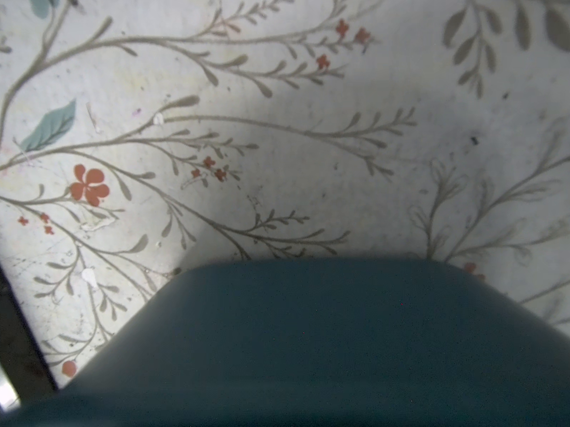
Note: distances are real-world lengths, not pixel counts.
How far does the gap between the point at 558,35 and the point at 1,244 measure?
21.3 cm

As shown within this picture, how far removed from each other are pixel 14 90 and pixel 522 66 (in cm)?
16.8

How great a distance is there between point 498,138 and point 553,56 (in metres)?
0.025

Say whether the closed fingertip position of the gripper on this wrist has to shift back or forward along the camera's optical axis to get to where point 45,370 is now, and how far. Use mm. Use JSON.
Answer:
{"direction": "forward", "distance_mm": 19}

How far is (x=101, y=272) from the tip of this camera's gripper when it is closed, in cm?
7.8

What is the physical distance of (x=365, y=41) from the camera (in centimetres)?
7.5

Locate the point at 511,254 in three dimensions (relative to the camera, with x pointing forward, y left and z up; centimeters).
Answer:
(9.5, -8.5, -1.4)

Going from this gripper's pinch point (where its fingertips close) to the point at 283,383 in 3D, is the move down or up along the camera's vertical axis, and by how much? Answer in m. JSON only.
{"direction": "up", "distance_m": 0.020}

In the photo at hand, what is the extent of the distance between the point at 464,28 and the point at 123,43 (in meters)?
0.107

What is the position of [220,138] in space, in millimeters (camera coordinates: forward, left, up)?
(84, 23, 25)

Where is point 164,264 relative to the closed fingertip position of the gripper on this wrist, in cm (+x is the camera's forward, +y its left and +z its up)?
(0.4, 4.5, 2.9)

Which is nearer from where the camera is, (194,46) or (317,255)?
(194,46)

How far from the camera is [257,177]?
0.288 feet

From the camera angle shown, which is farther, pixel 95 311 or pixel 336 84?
pixel 95 311

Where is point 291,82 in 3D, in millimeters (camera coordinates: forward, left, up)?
(78, -2, 41)

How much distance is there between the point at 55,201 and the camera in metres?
0.091

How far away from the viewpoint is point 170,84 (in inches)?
3.08

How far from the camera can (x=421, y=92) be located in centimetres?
7.9

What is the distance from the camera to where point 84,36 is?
7.4cm

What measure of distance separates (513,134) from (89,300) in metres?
0.176

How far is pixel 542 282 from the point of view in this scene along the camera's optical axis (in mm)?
98

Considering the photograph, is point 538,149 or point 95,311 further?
point 95,311

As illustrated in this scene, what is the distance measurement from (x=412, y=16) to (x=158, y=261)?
12.1 cm

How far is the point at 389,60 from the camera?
0.076 meters

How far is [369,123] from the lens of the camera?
3.22 inches
